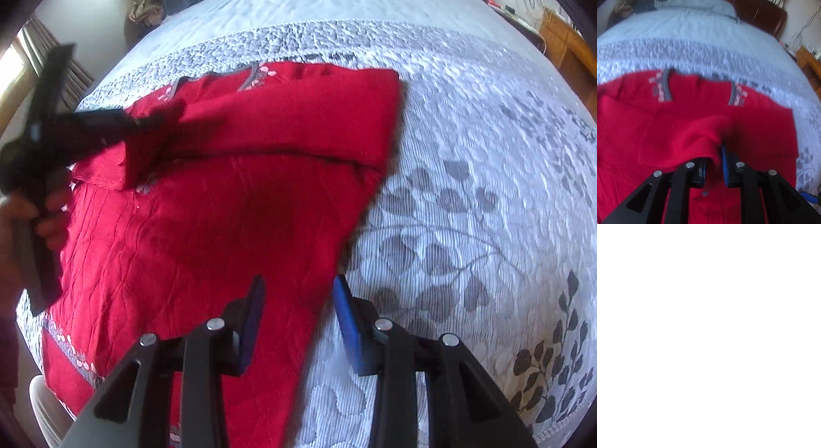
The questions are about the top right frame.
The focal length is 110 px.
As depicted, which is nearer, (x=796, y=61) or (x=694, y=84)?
(x=694, y=84)

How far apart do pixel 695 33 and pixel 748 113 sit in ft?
1.320

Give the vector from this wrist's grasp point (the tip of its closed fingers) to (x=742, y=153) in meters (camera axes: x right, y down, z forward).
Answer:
(0.048, 0.024, 0.025)

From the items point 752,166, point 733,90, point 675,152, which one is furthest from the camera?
point 733,90

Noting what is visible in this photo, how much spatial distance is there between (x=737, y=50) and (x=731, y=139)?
0.362 meters

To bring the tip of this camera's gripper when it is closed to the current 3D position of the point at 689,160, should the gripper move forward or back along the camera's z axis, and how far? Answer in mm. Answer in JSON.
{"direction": "back", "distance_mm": 38}

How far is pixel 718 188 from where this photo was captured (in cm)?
11.6

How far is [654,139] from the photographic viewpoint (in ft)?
0.413

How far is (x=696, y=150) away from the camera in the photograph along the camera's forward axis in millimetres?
93

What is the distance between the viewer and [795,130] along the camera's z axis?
0.690 ft

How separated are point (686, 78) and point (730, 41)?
1.126 ft

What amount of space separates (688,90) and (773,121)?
0.630 feet

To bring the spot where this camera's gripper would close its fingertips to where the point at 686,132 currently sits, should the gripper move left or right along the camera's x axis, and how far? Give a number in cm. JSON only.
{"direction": "left", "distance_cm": 3.1}

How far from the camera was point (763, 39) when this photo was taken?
2.146 ft

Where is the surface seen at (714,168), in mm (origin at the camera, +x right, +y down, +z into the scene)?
(5, 60, 100)

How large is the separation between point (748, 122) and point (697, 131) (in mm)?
118

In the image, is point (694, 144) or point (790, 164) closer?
point (694, 144)

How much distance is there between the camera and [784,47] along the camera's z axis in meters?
1.111

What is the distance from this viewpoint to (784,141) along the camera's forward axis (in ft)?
0.611

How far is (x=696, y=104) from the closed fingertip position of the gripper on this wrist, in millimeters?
83

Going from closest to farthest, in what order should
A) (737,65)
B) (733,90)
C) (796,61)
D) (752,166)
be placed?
(752,166), (733,90), (737,65), (796,61)

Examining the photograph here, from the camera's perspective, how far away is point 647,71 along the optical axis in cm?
19.0

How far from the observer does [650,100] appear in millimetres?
161

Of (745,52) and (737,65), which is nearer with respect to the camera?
(737,65)

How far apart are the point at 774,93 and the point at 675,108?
28.8cm

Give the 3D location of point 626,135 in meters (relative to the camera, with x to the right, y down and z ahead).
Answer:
(-0.121, 0.032, 0.116)

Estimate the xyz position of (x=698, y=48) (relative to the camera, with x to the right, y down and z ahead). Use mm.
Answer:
(-35, -202, 294)
